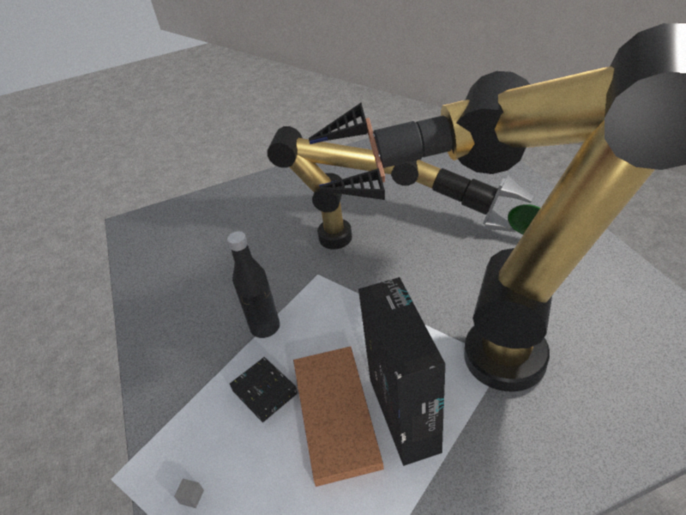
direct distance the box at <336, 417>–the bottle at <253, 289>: 26.0cm
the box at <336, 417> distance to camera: 86.4cm
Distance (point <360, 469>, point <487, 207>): 56.3cm
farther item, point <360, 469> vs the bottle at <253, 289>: the bottle at <253, 289>
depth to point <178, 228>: 130.9cm
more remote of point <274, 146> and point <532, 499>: point <274, 146>
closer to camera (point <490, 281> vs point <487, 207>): point <490, 281>
